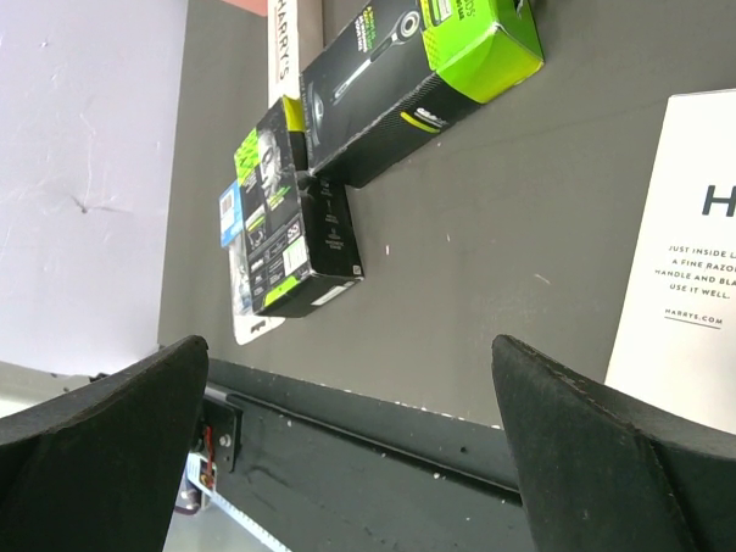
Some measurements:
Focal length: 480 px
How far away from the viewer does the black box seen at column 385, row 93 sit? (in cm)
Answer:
32.6 cm
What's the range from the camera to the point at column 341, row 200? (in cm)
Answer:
41.8 cm
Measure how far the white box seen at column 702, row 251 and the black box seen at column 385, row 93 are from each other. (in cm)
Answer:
21.4 cm
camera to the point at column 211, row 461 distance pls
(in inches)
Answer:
22.3 in
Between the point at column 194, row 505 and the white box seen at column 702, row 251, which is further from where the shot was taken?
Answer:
the point at column 194, row 505
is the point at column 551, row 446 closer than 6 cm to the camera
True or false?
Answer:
false
